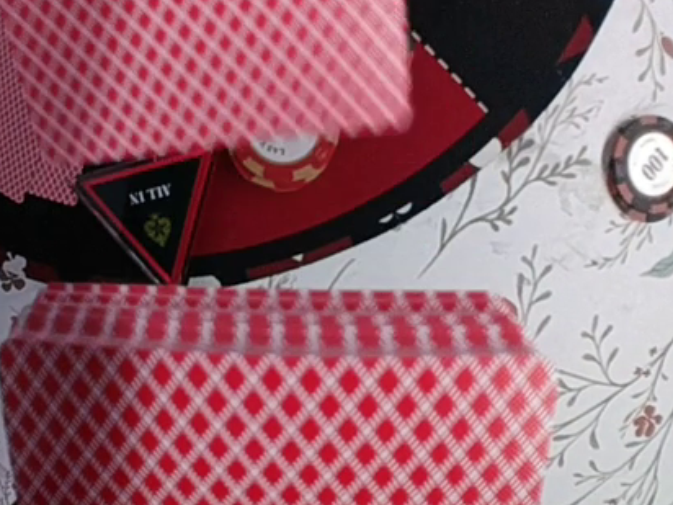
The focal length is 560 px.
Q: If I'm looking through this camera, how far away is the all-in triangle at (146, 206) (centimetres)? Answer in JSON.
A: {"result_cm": 21.8}
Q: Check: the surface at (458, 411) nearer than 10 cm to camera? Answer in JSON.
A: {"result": true}
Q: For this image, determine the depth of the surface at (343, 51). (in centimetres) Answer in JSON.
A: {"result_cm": 6.5}
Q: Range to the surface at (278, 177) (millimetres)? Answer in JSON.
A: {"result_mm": 194}
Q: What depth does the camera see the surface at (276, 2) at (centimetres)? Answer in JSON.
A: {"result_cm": 6.3}
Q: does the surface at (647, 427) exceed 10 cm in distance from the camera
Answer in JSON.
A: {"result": true}
